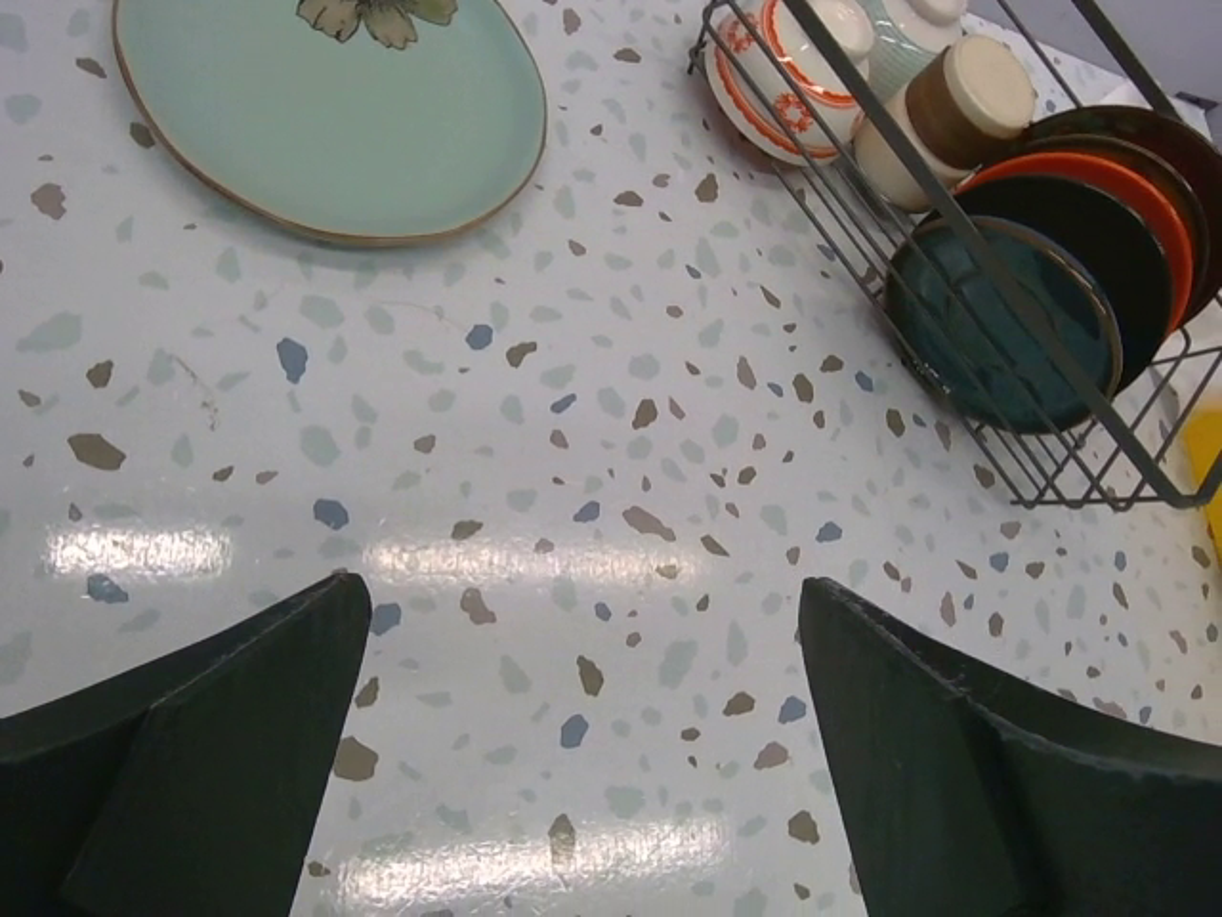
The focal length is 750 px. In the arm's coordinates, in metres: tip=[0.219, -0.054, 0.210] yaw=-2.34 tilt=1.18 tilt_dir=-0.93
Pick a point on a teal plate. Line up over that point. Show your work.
Teal plate: pixel (337, 106)
Where the gripper would land: (427, 651)
Gap right in the image ~ -0.067 m
Gap up in the image ~ 0.269 m
Image right, in the arm's axes = (cos(yaw), sin(yaw)) = (cos(-2.34), sin(-2.34)) = (-0.696, -0.718)
Image up, in the arm's axes = (-sin(yaw), cos(yaw)) = (0.718, -0.696)
Move = gap right * image right + gap up * image up = -0.067 * (-0.696, -0.718) + 0.269 * (0.718, -0.696) = (0.240, -0.139) m
Target = tip + move = (0.219, -0.054) + (0.240, -0.139) = (0.459, -0.193) m
Length of the move = sqrt(0.240**2 + (-0.139)**2) = 0.277 m
Lined up before the move (within 0.02 m)? 0.277 >= 0.02, so no
